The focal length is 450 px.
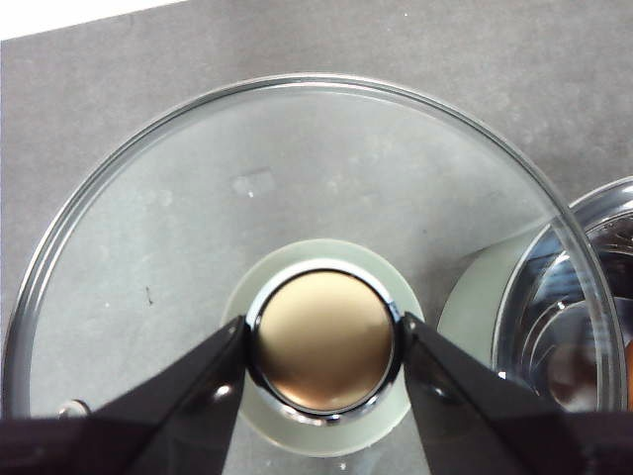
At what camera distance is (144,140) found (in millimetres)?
173

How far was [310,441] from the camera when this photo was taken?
4.87 inches

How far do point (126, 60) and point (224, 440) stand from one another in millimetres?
436

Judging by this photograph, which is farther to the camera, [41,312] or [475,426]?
[41,312]

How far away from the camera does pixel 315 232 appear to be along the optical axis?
39.1 cm

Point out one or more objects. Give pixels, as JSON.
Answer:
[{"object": "glass lid", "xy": [177, 228]}]

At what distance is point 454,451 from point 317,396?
0.037m

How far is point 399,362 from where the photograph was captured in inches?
4.70

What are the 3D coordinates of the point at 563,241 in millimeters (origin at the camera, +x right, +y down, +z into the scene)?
(94, 2, 178)

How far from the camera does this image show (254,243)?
0.388 meters

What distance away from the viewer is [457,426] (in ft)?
0.287

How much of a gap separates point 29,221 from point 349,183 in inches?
11.22

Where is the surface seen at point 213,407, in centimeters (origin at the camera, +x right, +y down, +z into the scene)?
(-2.4, 3.7, 9.8)

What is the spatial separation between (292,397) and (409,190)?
12.14 inches

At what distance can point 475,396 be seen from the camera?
0.084 metres

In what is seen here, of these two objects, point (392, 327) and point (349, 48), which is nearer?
point (392, 327)

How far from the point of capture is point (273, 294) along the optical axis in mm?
120

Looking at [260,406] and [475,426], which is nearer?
[475,426]
